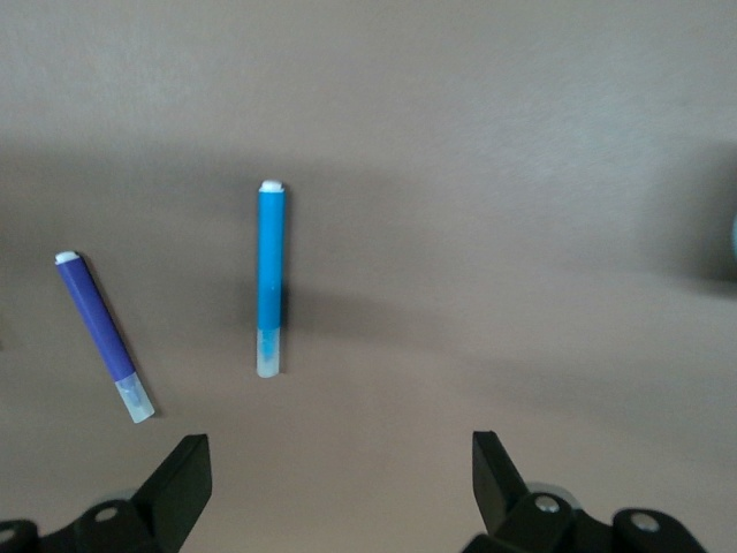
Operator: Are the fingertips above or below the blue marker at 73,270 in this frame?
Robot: below
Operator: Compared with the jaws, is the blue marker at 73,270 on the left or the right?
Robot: left
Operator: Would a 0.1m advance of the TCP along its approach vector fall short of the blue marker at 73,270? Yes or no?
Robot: yes
